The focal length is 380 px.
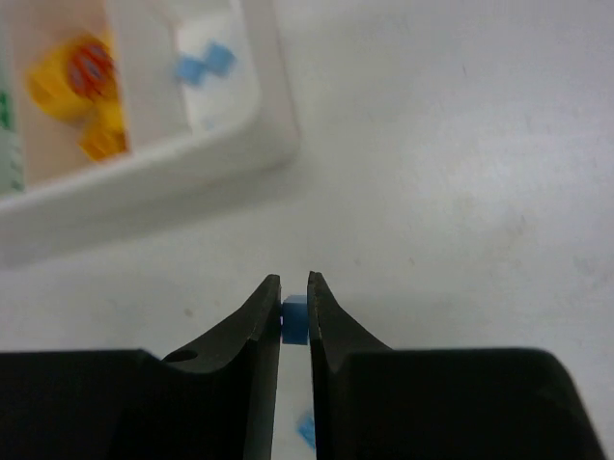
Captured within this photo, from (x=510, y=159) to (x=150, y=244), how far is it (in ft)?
0.82

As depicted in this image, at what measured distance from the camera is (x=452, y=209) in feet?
0.73

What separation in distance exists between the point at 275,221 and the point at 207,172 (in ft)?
0.19

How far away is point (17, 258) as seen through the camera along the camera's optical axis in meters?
0.33

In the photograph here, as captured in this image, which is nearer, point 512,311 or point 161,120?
point 512,311

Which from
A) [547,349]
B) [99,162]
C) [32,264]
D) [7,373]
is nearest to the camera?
[7,373]

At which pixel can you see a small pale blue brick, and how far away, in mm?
(294,319), 133 mm

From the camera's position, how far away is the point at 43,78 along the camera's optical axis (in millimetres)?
254

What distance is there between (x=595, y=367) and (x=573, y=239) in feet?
0.23

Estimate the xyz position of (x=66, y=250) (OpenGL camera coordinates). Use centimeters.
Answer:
(-20.1, -1.7, -31.5)

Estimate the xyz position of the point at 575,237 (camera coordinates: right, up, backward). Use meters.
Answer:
(0.145, -0.004, -0.203)

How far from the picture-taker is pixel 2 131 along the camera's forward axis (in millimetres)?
326

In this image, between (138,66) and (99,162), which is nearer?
(138,66)

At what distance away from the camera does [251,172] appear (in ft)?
0.84

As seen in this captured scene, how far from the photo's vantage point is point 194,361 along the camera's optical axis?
69 mm

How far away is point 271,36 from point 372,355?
253 mm

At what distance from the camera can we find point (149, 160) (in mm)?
177

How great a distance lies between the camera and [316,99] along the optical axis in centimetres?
25.2
